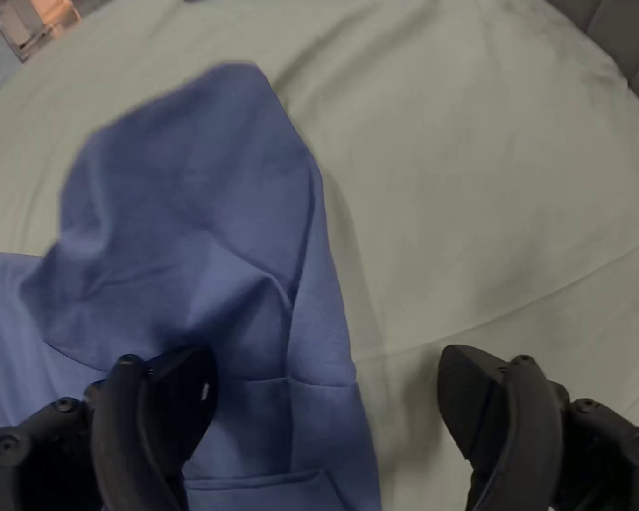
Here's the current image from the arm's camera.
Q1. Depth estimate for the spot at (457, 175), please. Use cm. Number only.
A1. 13

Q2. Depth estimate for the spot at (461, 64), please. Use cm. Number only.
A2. 15

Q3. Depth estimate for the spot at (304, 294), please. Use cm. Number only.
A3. 10

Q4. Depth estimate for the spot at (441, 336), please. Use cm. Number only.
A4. 10

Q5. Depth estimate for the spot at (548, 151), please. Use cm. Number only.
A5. 13

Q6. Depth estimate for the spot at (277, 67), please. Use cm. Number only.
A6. 15

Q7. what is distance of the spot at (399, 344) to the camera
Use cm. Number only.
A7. 10

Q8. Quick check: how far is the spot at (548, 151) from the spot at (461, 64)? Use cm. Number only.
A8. 10

